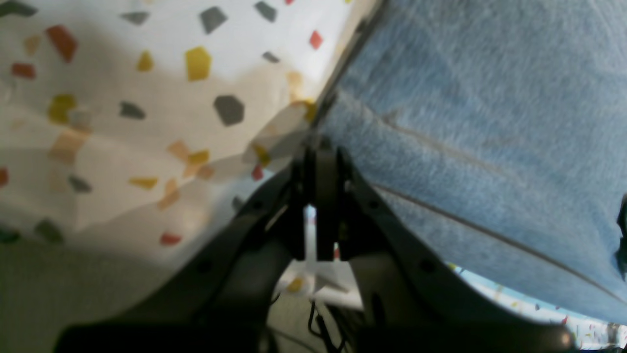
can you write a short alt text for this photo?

a dark gripper reaches down at the edge of a piece of fabric lying on a speckled surface.

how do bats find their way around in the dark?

most bats make high-pitched calls and listen for the echoes.

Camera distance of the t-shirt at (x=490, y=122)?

17.2 cm.

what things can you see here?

there's a blue-grey cloth, a white surface with colourful flecks, a black gripper and some dark cables.

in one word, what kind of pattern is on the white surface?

terrazzo

